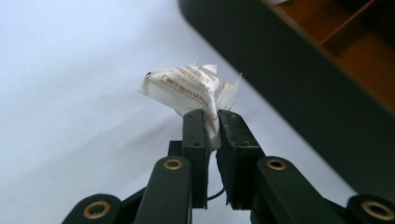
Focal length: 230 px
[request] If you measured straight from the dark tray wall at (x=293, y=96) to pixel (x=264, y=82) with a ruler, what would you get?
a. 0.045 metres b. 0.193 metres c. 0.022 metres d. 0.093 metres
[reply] c
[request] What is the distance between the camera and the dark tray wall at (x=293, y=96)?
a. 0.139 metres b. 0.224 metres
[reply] a
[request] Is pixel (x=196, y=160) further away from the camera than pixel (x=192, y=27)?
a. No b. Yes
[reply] a
